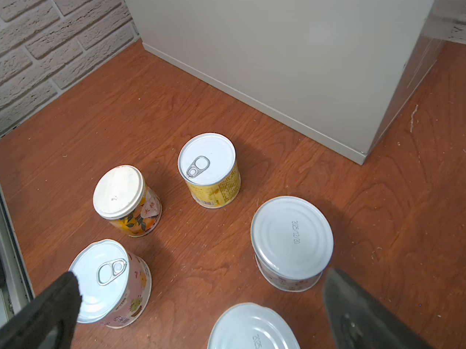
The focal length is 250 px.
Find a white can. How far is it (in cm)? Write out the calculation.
Position in the image: (290, 232)
Endpoints: (255, 252), (332, 234)
Apparent size = √((332 − 255)² + (252 − 234)²) = 79 px
Actual size ≈ 7.4 cm
Distance = focal length × actual size ÷ apparent size = 250 × 7.4 ÷ 79 = 23.4 cm
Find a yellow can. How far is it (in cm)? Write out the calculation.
Position in the image: (209, 171)
Endpoints: (201, 134), (216, 207)
Apparent size = √((216 − 201)² + (207 − 134)²) = 75 px
Actual size ≈ 9.4 cm
Distance = focal length × actual size ÷ apparent size = 250 × 9.4 ÷ 75 = 31.3 cm
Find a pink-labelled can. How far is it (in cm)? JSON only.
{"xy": [113, 275], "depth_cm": 26.0}
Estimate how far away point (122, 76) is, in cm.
58.9
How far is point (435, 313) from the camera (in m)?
0.229
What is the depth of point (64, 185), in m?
0.433
